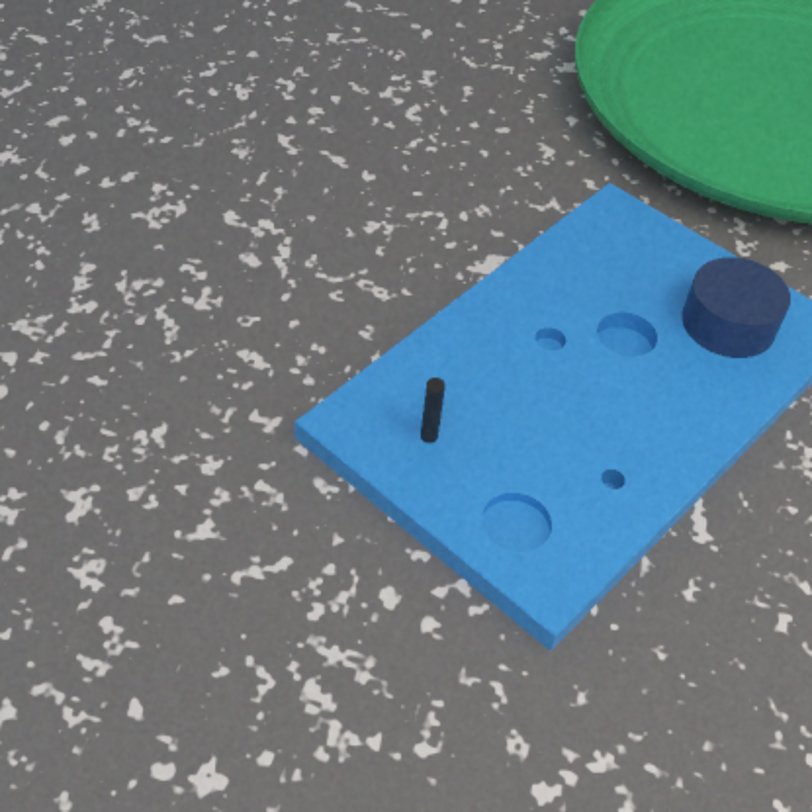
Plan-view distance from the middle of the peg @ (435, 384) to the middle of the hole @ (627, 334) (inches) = 3.5
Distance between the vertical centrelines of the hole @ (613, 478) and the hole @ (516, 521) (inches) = 1.5
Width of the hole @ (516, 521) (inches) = 0.9
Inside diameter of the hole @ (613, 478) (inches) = 0.3
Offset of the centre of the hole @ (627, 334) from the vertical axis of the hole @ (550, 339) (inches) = 1.1
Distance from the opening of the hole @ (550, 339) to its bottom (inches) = 0.2
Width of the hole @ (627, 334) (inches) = 0.9
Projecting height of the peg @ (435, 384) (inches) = 1.1
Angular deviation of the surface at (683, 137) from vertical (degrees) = 90
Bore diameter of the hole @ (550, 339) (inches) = 0.4
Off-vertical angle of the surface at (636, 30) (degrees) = 69
